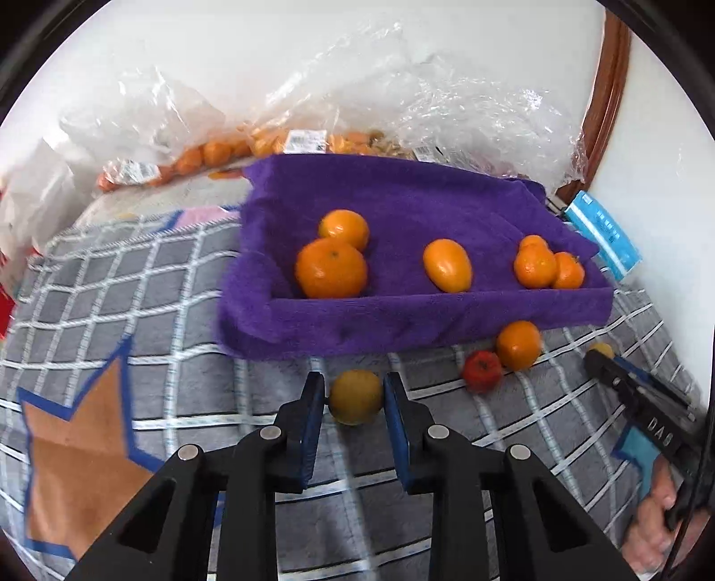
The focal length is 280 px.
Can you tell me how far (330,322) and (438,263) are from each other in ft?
0.30

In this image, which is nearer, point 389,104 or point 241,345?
point 241,345

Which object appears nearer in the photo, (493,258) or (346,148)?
(493,258)

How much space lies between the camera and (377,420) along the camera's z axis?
4.98 inches

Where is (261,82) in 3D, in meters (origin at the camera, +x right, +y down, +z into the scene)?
(-0.138, -0.342, 0.289)

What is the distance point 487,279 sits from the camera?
0.21m

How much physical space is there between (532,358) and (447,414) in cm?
6.8

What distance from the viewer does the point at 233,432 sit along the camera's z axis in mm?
111

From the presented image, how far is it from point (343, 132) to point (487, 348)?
0.31 metres

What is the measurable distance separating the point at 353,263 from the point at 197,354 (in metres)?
0.10

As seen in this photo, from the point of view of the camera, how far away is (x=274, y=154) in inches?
9.12

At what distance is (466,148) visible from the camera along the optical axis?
308mm

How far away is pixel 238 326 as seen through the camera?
0.13 metres

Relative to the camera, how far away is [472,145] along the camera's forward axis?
30.3 cm

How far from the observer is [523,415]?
136 mm

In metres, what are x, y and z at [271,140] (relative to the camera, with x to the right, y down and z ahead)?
(-0.108, -0.227, 0.303)

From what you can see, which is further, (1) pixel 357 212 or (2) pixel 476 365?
(1) pixel 357 212

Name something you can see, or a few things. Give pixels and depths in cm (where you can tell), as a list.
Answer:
- purple towel-lined tray [438,313]: 13.9 cm
- blue tissue pack [603,233]
- small red fruit [481,370]: 13.5 cm
